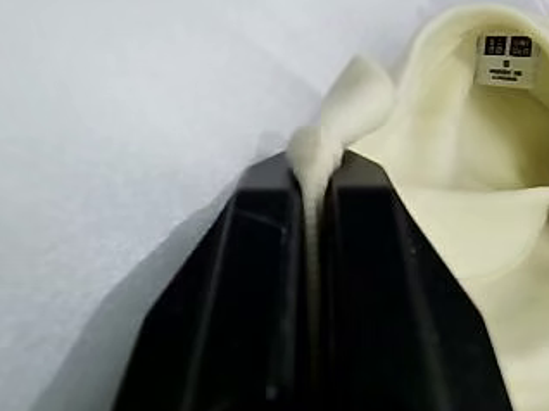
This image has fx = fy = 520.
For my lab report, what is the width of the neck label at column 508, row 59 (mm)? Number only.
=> 14
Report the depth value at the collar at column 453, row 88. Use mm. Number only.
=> 126
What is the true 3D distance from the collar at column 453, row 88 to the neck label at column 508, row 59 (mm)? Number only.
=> 16
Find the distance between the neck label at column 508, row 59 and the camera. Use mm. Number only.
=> 127
